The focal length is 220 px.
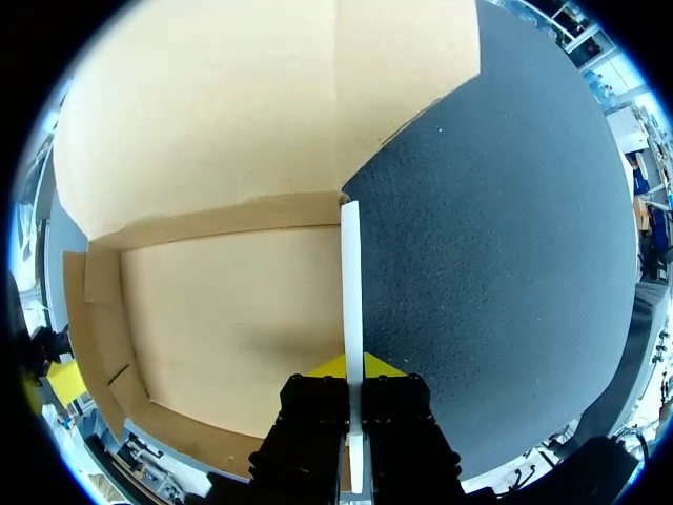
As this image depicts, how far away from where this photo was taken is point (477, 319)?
0.361 feet

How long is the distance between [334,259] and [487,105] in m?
0.151

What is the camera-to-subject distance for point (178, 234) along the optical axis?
0.102 meters

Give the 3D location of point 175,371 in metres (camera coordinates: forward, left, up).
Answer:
(0.104, 0.123, -0.071)

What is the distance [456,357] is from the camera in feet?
0.364

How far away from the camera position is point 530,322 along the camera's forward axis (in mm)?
111

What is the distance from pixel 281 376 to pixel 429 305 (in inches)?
3.53

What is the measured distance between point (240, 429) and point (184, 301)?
9.3 centimetres

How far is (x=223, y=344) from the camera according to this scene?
10.8 cm

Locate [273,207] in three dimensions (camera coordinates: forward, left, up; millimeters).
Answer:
(102, 39, 31)

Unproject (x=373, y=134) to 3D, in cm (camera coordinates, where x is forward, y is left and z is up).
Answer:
(10.3, -1.1, 7.3)

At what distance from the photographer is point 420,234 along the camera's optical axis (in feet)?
0.349

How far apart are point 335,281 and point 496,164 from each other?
0.120m

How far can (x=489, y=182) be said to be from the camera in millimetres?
105

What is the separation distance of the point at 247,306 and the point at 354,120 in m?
0.116

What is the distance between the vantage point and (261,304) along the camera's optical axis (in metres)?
0.106

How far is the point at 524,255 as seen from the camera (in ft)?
0.355

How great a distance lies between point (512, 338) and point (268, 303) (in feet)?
0.488
